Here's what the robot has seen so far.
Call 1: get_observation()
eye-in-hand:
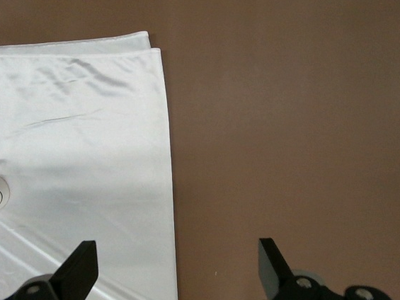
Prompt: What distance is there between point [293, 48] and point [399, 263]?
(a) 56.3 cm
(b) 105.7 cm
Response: (a) 56.3 cm

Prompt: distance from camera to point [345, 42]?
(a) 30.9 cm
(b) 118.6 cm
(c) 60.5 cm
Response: (c) 60.5 cm

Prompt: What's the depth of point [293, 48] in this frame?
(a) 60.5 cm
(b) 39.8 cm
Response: (a) 60.5 cm

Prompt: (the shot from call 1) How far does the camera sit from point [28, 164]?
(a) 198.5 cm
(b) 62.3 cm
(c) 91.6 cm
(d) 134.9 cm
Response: (b) 62.3 cm

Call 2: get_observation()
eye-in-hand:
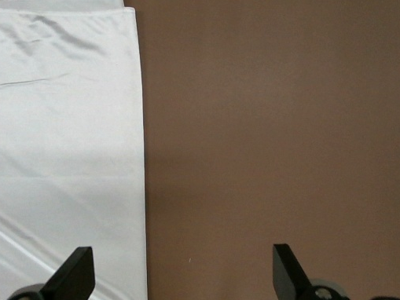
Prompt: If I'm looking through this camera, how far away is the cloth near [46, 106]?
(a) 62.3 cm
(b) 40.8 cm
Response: (a) 62.3 cm

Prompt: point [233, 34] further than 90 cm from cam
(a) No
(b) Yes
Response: (a) No

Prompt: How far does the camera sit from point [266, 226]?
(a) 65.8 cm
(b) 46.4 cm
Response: (a) 65.8 cm

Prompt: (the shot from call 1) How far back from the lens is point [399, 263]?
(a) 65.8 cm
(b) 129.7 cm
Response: (a) 65.8 cm

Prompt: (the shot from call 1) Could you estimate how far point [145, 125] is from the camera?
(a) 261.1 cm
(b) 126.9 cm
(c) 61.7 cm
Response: (c) 61.7 cm

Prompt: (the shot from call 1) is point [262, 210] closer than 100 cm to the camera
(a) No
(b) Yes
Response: (b) Yes

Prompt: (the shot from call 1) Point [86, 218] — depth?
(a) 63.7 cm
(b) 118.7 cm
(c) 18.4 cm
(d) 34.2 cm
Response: (a) 63.7 cm

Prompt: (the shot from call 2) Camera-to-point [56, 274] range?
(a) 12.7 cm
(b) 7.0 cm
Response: (a) 12.7 cm

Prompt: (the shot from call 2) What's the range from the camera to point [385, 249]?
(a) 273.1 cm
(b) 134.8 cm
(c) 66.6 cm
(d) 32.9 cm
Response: (c) 66.6 cm

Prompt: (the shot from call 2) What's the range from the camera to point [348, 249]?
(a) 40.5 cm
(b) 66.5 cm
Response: (b) 66.5 cm

